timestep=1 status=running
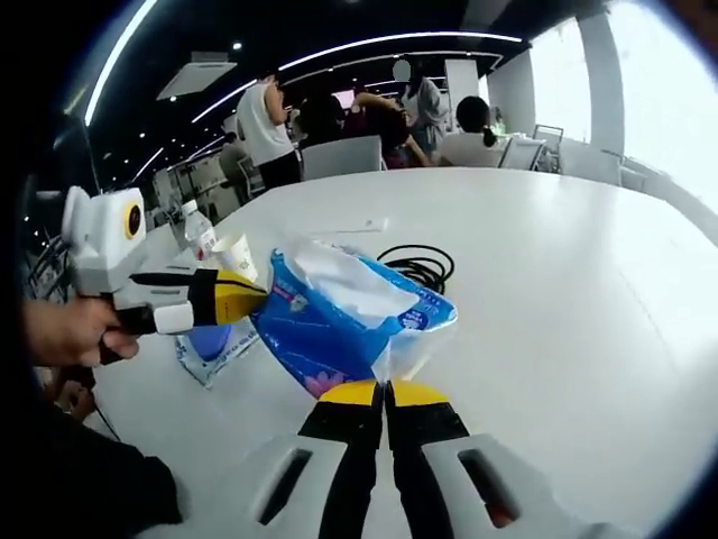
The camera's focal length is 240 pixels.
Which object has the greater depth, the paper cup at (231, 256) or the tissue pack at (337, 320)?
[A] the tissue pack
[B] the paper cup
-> B
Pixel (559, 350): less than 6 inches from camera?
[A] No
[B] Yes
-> A
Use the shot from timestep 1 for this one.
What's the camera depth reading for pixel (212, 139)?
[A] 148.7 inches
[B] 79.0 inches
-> A
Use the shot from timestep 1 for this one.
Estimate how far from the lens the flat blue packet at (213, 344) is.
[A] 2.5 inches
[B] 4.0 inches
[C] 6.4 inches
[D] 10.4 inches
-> D
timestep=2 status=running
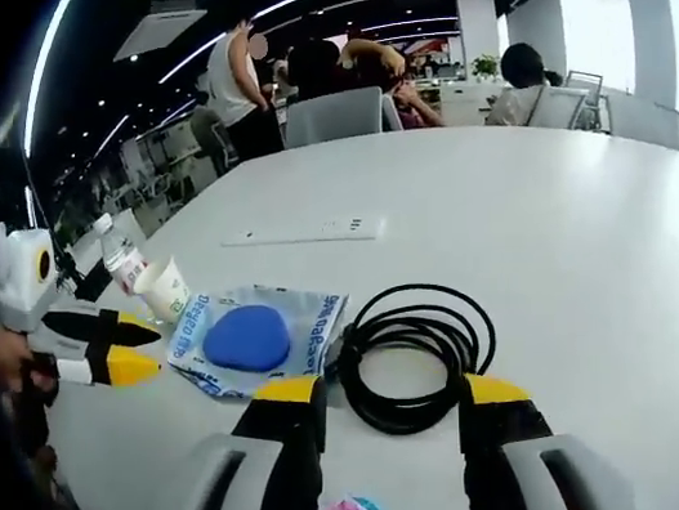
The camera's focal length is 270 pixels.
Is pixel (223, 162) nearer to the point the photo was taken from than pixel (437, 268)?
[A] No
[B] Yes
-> A
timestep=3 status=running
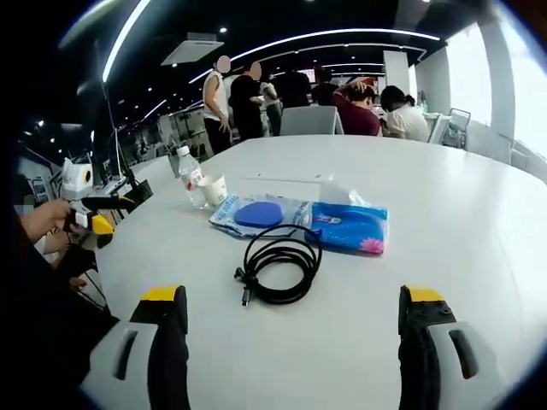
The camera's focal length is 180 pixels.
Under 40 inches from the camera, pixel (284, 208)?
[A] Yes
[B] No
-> A
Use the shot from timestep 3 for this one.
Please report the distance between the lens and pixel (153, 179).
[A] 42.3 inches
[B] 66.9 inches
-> B
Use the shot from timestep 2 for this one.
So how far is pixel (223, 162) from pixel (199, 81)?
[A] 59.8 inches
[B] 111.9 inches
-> B
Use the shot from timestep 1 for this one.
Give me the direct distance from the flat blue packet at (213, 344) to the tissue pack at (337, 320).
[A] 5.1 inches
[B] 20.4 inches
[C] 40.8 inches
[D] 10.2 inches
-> D
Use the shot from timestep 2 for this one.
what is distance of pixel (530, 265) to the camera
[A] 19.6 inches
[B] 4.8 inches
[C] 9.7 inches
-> C
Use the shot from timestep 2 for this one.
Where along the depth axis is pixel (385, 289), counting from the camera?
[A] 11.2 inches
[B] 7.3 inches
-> A
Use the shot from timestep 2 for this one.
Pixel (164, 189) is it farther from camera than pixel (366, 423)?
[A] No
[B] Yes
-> B
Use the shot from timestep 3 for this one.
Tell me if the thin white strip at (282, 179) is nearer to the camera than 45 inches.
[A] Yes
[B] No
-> A
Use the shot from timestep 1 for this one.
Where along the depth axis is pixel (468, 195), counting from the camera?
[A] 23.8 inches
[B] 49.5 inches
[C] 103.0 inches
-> A
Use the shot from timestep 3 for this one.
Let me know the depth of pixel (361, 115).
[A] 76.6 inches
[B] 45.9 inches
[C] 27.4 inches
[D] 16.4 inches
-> B
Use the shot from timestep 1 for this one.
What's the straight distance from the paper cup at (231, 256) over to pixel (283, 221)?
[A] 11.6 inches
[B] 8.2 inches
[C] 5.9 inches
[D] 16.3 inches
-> A
